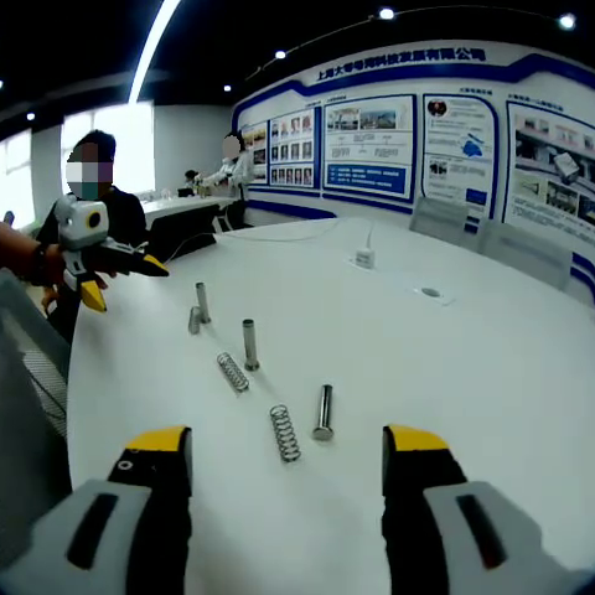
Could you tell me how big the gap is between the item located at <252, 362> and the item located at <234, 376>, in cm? About 1.1 cm.
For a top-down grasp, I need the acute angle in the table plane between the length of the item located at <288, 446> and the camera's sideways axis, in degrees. About 75 deg.
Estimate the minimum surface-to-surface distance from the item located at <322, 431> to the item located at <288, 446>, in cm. About 1.3 cm.
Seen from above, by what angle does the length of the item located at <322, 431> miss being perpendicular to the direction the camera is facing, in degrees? About 86 deg.
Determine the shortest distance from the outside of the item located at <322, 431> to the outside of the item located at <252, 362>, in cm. About 7.6 cm.
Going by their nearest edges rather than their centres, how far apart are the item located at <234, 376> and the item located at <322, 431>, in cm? About 7.1 cm.
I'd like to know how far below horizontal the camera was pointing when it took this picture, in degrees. About 26 deg.
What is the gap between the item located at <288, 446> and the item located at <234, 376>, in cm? About 3.6 cm.
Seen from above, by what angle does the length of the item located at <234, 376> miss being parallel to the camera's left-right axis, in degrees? About 52 deg.
